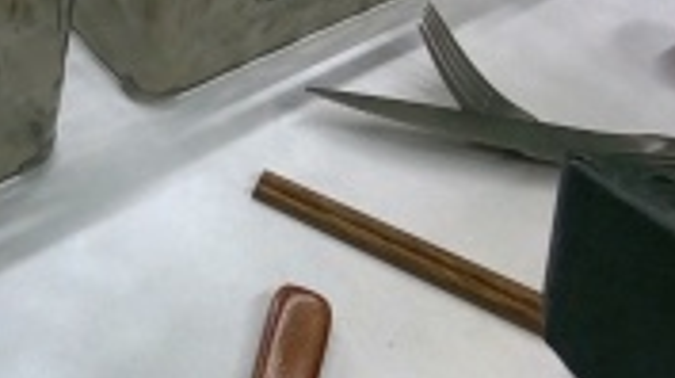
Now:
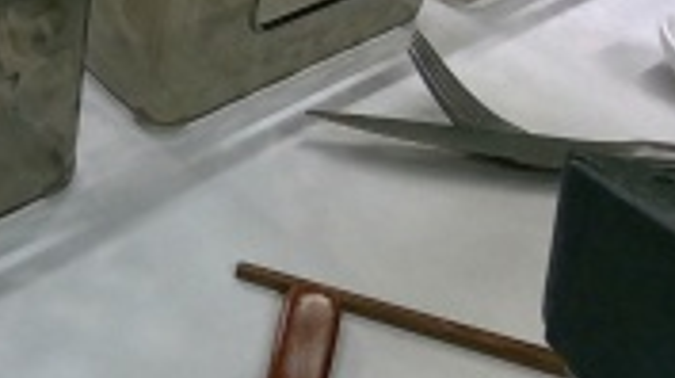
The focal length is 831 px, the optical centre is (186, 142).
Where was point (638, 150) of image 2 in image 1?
[649, 145]
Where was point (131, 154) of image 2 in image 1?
[116, 126]
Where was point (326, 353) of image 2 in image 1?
[314, 362]
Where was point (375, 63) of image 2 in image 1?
[382, 31]
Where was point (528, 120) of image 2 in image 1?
[538, 105]
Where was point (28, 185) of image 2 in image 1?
[4, 162]
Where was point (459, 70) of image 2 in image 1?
[470, 46]
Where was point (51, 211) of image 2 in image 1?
[26, 190]
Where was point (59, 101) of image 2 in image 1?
[41, 74]
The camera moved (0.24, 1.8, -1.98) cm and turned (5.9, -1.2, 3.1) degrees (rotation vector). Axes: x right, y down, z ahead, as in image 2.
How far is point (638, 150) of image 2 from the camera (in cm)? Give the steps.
Match in image 1: (649, 145)
Lens distortion: small
With the camera's turn undone = (649, 145) rotated by (-5.9, 1.2, -3.1) degrees = (676, 205)
Disparity in y = 205 - 150 = 55 px
Pixels from centre = 205 - 142 = 63 px
Depth = (focal length · move down - pixels from centre · move ahead) / disparity = (831 · 1.8 - 63 · (-1.98)) / 55 = (1495.8 - (-124.74)) / 55 = 1620.54 / 55 = 29.5 cm
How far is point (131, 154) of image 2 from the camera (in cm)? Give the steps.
Match in image 1: (116, 126)
Lens distortion: small
With the camera's turn undone = (116, 126) rotated by (-5.9, 1.2, -3.1) degrees = (135, 215)
Disparity in y = 215 - 154 = 61 px
Pixels from centre = 215 - 142 = 73 px
Depth = (focal length · move down - pixels from centre · move ahead) / disparity = (831 · 1.8 - 73 · (-1.98)) / 61 = (1495.8 - (-144.54)) / 61 = 1640.34 / 61 = 26.9 cm
